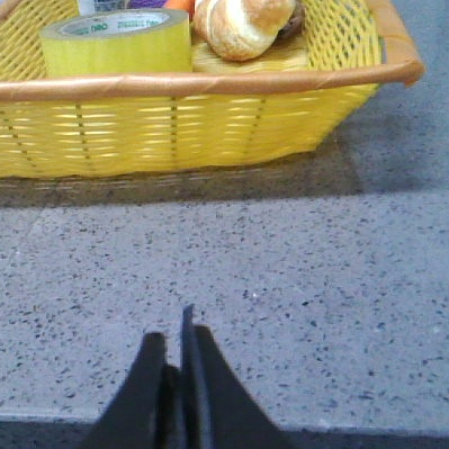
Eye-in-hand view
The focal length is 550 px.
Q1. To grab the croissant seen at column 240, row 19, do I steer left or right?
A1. right

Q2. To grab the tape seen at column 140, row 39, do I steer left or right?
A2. left

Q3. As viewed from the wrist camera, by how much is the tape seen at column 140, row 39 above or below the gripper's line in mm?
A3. up 54 mm

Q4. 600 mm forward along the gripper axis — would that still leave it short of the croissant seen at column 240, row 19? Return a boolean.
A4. false

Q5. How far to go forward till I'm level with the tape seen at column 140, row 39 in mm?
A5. 290 mm

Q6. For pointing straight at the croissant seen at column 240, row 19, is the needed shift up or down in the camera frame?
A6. up

